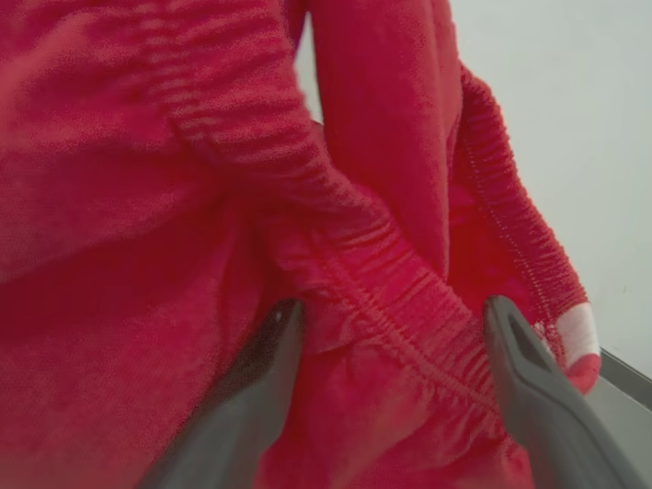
<question>Of the two, pixel <539, 59> and pixel <641, 164>, which one is farther back?</question>
<answer>pixel <539, 59></answer>
<question>Which of these is closer to the viewer: pixel <513, 29> or pixel <601, 62>?</question>
<answer>pixel <601, 62></answer>
<question>Distance of pixel <546, 118> from camera < 0.4 metres? Answer yes or no.</question>
<answer>no</answer>
<question>What's the camera depth reading for pixel <616, 114>?</question>
<answer>around 0.515 metres</answer>
